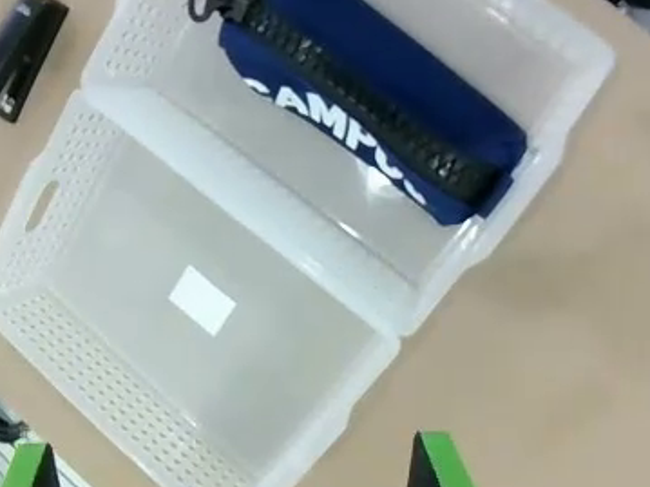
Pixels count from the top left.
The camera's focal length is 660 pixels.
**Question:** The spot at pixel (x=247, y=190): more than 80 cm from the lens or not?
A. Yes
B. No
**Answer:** B

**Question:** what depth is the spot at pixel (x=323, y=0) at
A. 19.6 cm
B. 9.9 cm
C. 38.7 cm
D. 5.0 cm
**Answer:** C

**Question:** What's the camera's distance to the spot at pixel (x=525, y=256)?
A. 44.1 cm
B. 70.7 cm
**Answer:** A

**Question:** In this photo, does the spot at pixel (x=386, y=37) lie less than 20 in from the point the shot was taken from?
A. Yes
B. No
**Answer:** A

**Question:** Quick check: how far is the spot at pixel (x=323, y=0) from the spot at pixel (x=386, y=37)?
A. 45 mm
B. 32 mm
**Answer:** A

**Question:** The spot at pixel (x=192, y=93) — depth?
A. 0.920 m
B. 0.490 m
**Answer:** B

